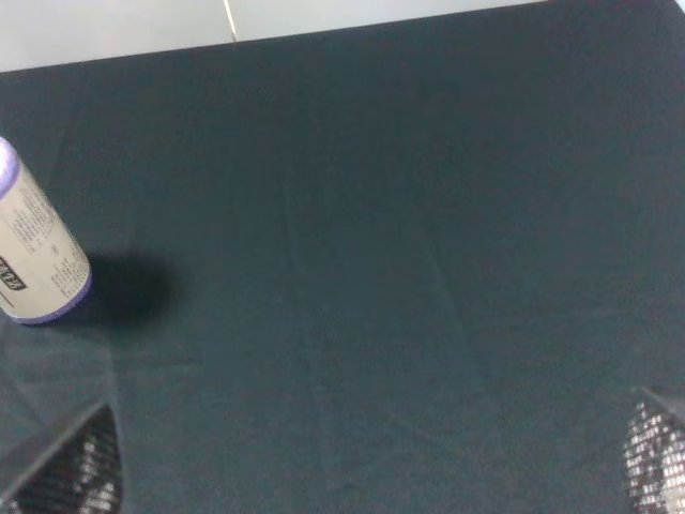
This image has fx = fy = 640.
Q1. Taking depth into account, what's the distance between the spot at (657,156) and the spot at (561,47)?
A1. 164 mm

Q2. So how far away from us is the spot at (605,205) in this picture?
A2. 481 mm

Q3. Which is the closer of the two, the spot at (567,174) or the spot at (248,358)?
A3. the spot at (248,358)

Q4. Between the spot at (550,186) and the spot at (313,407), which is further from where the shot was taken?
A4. the spot at (550,186)

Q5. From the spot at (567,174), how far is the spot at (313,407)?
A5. 273 mm

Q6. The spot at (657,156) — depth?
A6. 508 mm

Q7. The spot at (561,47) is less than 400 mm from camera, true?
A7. no

